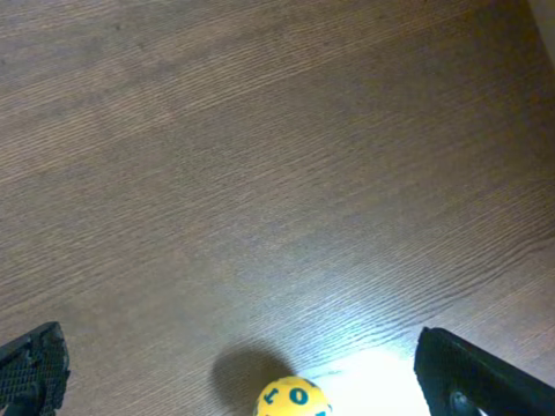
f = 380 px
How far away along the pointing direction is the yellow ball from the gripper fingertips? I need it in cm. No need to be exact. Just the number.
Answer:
13
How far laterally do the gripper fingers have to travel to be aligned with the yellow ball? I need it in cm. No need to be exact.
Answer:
right: 3
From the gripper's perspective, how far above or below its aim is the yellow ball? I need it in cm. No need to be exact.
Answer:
down: 18
